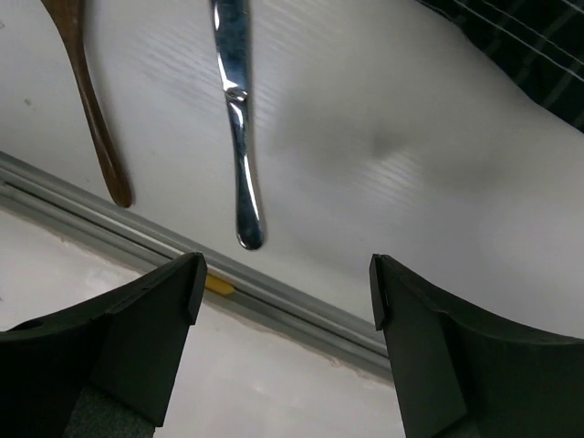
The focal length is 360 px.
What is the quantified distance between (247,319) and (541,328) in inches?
7.64

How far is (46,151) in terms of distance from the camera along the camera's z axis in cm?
21.7

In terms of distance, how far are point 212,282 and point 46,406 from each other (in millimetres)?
196

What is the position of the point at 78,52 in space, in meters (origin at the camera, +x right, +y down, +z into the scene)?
(-0.106, -0.078, 0.168)

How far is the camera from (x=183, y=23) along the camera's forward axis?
159mm

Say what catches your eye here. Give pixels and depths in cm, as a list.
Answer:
- knife [239,137]: 18.4 cm
- wooden spoon [87,101]: 18.2 cm

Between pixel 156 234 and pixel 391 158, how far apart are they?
0.161m

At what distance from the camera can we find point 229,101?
6.89 inches

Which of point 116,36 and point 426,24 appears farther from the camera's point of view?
point 116,36

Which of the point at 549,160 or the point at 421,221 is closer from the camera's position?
the point at 549,160

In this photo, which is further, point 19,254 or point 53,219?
point 19,254

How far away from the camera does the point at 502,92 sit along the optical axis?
14.9 cm

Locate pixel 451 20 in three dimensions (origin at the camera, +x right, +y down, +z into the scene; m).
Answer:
(0.058, -0.075, 0.136)

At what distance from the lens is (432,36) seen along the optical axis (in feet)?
0.469

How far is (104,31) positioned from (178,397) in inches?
13.26

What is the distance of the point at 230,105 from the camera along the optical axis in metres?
0.176

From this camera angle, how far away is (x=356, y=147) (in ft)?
0.581

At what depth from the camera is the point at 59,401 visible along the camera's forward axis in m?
0.066
